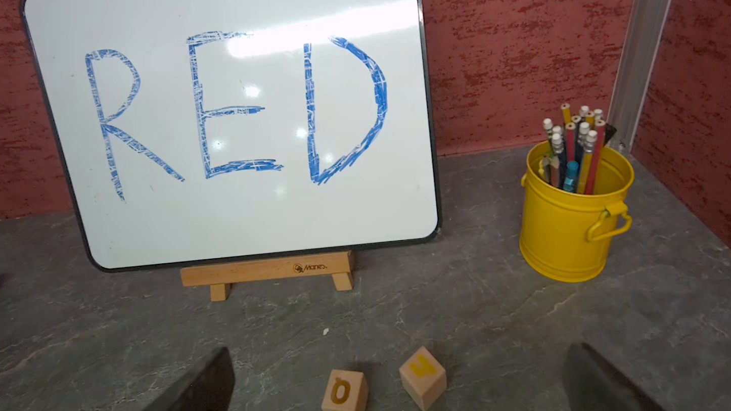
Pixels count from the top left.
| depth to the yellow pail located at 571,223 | 32.5 centimetres |
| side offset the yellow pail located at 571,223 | 16.6 centimetres to the right |
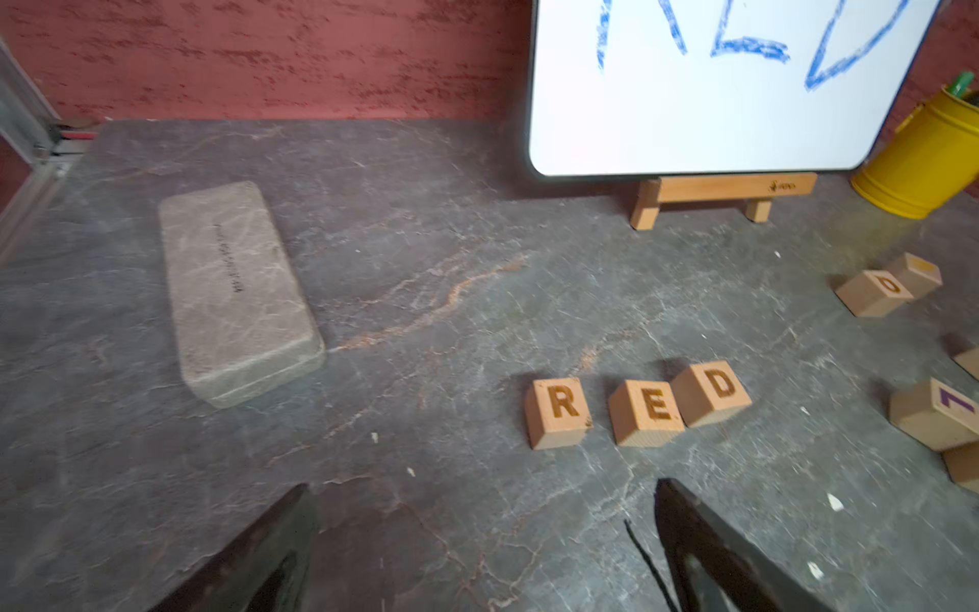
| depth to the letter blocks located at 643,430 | 19.8 centimetres |
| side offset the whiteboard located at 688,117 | 18.2 centimetres to the right |
